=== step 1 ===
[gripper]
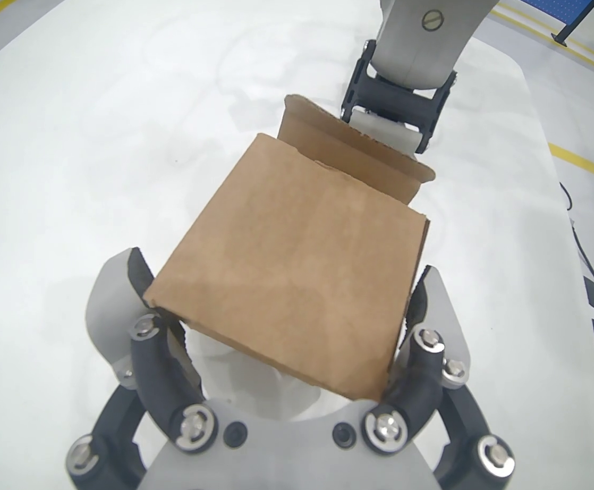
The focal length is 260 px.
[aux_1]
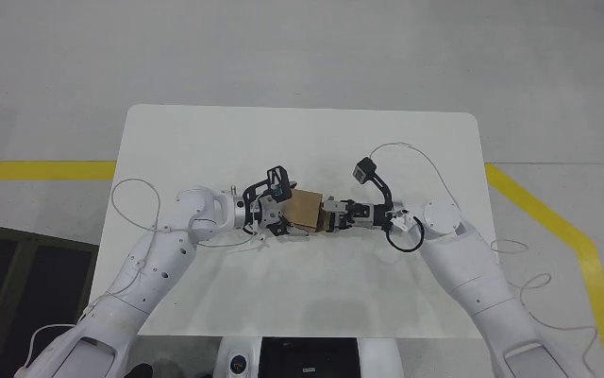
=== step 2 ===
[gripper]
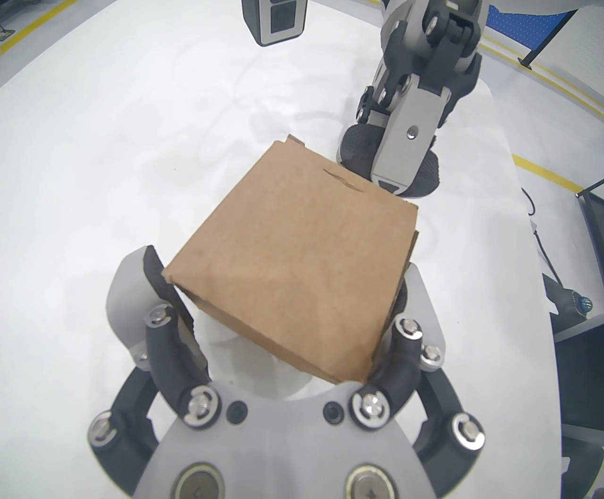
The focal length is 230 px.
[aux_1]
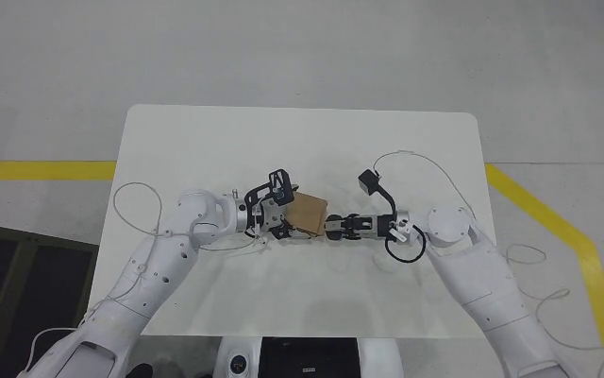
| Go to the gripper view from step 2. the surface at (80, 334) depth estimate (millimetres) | 128 |
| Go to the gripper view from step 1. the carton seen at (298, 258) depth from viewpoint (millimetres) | 102 |
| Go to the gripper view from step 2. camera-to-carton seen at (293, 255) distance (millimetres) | 93 |
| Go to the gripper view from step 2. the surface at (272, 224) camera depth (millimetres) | 97 |
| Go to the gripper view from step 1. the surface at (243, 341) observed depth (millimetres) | 86 |
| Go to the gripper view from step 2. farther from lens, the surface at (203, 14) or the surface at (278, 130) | surface at (203, 14) |
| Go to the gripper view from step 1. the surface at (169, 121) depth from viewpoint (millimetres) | 202 |
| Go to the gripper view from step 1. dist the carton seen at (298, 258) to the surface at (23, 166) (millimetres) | 208 |
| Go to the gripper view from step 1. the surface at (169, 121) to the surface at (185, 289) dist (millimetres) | 173 |
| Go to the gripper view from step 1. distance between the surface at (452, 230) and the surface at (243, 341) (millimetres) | 207 |
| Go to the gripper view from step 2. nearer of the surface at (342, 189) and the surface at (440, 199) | surface at (342, 189) |
